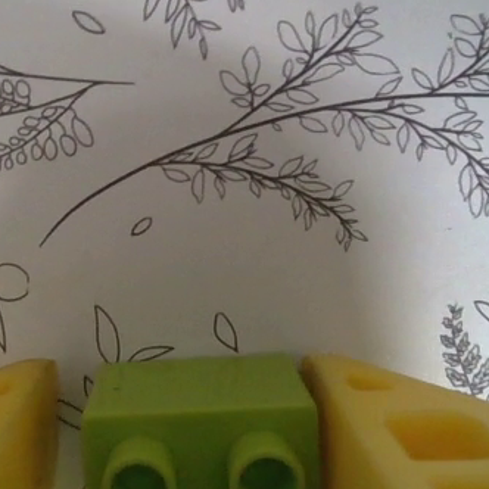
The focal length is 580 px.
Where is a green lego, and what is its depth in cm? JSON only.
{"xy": [201, 414], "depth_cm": 7.6}
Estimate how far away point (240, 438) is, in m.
0.075
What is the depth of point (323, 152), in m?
0.092
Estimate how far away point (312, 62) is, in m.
0.092
